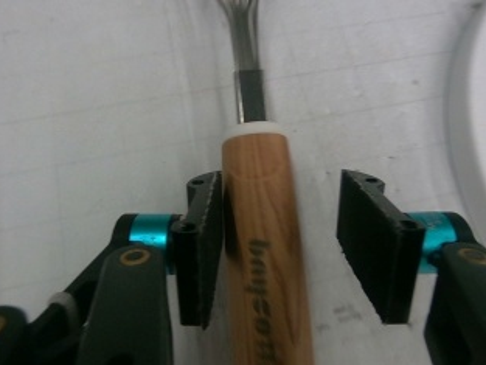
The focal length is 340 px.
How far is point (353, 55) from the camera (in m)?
0.139
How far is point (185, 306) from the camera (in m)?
0.070
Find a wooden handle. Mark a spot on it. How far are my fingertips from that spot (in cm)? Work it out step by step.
Where the fingertips would meet: at (273, 205), depth ≈ 11.2 cm
Wooden handle: at (267, 297), depth ≈ 7.9 cm
Forward = object depth - fingertip depth = 7.9 - 11.2 = -3.3 cm
Right of the fingertips ≈ -0.4 cm
Down from the fingertips ≈ 2.0 cm
Total distance = √(forward² + right² + down²) = √((-3.3)² + (-0.4)² + 2.0²) = 3.9 cm
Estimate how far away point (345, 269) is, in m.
0.115
